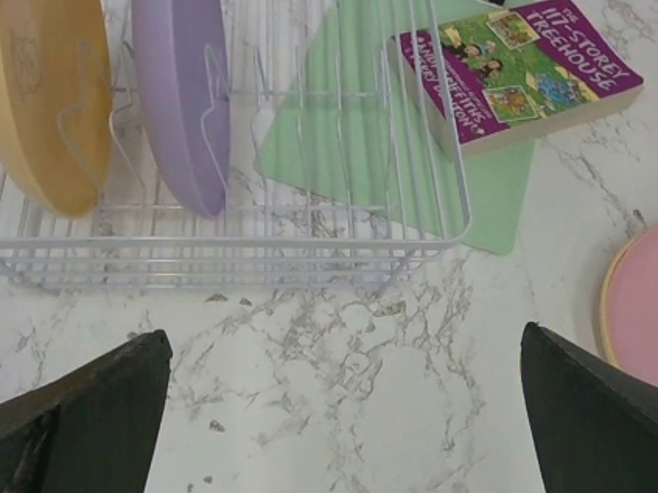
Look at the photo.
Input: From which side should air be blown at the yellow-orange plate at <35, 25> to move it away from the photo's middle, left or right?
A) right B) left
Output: A
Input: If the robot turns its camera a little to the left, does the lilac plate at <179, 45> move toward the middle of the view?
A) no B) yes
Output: B
